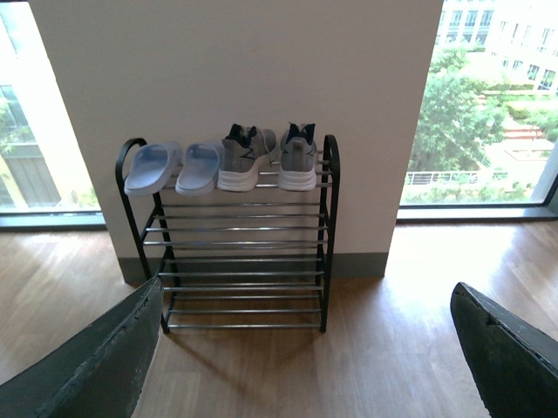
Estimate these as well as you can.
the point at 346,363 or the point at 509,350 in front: The point at 509,350.
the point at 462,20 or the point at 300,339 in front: The point at 300,339.
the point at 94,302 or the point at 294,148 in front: The point at 294,148.
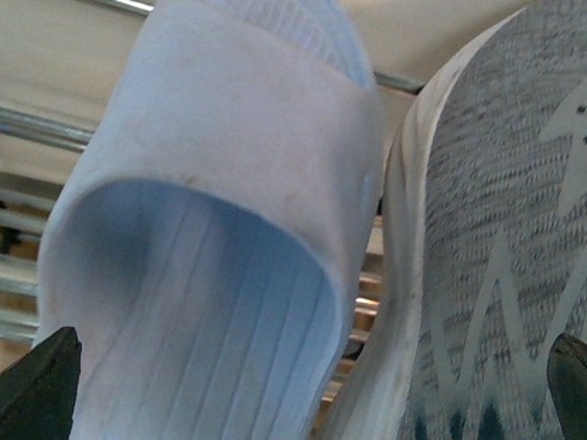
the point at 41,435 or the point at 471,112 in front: The point at 41,435.
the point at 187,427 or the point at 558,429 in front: The point at 558,429.
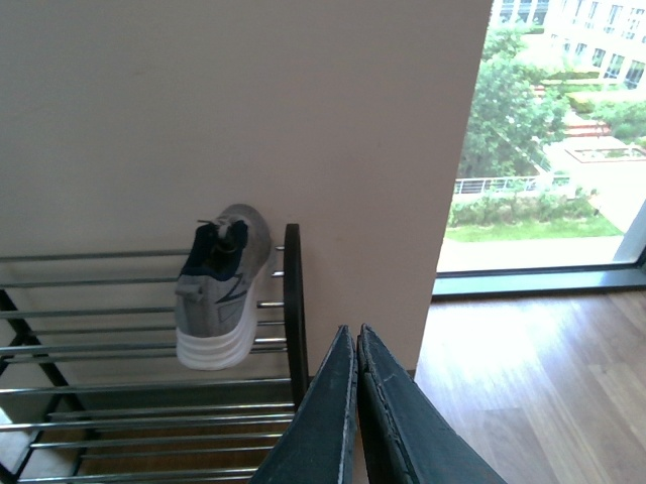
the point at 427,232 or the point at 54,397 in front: The point at 427,232.
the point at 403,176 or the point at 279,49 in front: The point at 279,49.
